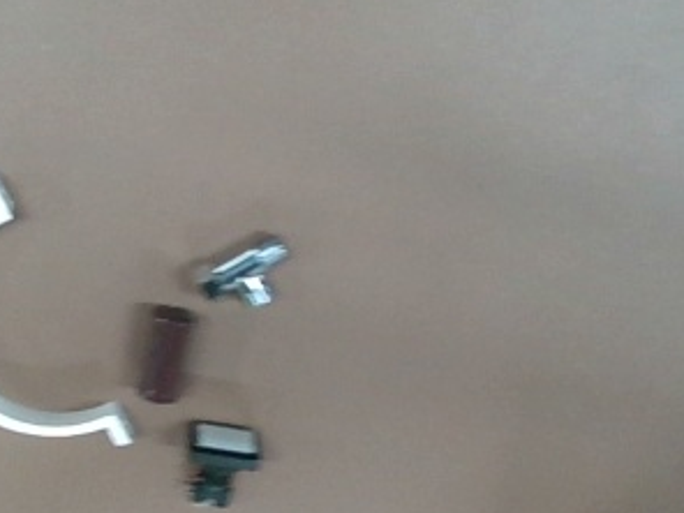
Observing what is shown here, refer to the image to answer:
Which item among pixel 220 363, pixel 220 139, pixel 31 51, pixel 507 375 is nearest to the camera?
pixel 31 51

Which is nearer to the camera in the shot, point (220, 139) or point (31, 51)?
point (31, 51)

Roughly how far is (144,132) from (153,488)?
258 mm

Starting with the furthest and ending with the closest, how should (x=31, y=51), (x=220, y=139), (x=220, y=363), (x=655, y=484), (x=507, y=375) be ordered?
(x=655, y=484), (x=507, y=375), (x=220, y=363), (x=220, y=139), (x=31, y=51)

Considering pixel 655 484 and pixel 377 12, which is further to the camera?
pixel 655 484

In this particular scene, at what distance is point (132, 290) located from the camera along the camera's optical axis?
58.9cm

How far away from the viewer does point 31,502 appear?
622mm

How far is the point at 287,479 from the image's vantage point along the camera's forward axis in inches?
25.83

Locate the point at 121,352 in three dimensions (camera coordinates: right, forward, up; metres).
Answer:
(-0.151, 0.601, -0.065)

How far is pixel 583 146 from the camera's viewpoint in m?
0.621

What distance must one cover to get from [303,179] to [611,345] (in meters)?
0.265

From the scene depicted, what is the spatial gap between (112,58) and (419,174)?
208mm

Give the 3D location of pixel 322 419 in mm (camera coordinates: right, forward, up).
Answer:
(-15, 647, -119)

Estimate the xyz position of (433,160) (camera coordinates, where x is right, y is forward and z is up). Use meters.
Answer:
(0.058, 0.603, 0.061)

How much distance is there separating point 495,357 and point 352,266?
0.428 feet

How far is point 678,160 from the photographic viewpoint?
63.8cm

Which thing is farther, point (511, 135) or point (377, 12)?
point (511, 135)

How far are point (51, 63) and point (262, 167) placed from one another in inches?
5.59

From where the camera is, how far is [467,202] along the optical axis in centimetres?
61.7

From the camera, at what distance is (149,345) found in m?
0.604

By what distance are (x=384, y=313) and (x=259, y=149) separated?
0.144m

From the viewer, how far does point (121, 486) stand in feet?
2.073

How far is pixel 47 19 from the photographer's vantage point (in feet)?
1.744
